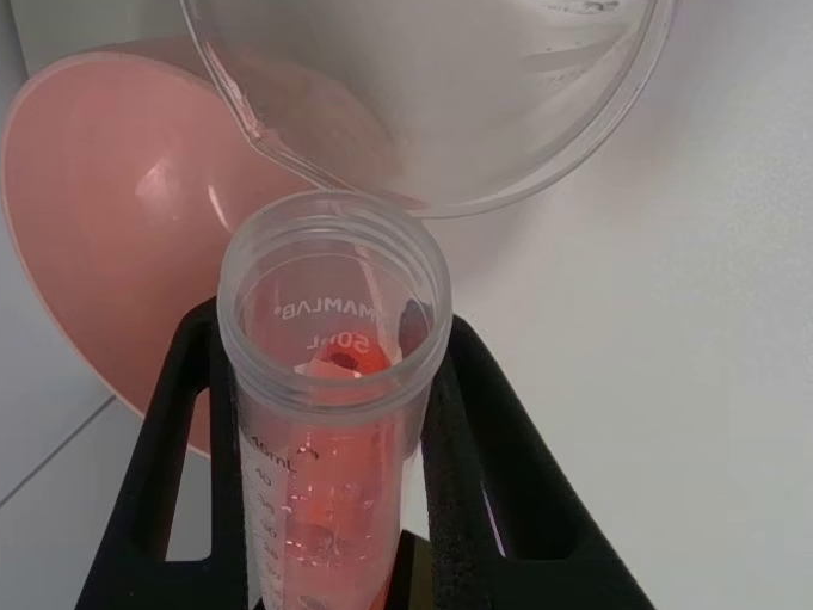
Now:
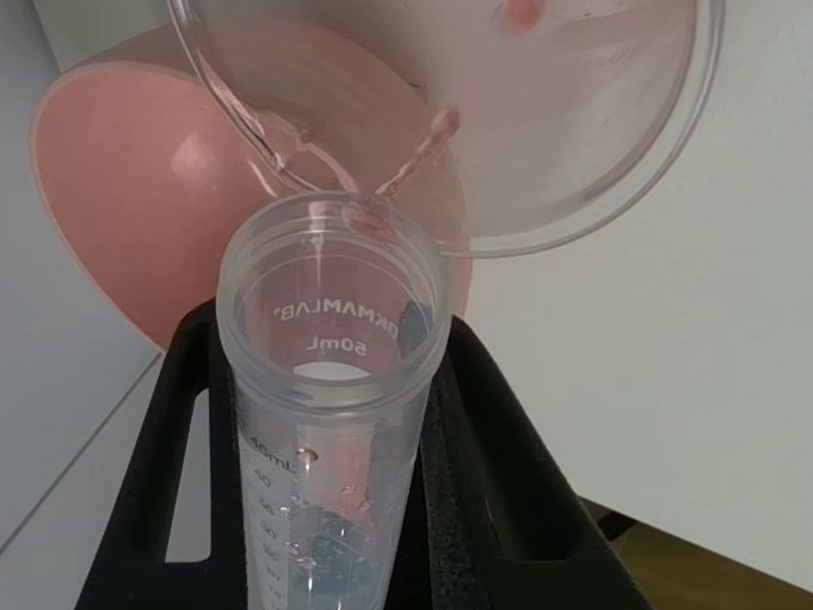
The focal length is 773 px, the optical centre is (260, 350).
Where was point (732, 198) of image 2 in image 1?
[675, 249]
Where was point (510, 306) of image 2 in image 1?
hidden
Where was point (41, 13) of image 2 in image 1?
[22, 45]
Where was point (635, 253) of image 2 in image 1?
[583, 306]
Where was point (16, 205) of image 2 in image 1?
out of view
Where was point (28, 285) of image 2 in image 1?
out of view
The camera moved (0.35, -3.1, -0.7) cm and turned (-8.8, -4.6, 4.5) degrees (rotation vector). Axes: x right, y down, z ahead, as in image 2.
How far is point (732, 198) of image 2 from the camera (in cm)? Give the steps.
Same point in image 1: (675, 249)
Lens distortion: small
With the camera's turn undone = (675, 249) rotated by (8.8, 4.6, -4.5) degrees = (761, 78)
Shift in y = 78 - 198 = -120 px
Pixels from centre = 78 - 350 = -272 px
Depth = (focal length * move down - pixels from centre * move ahead) / shift = (773 * (-3.1) - (-272) * (-0.7)) / (-120) = (-2396.3 - 190.4) / (-120) = -2586.7 / (-120) = 21.6 cm
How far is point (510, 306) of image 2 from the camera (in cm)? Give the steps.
Same point in image 1: hidden, so can't triangulate
Depth ≈ 30.0 cm
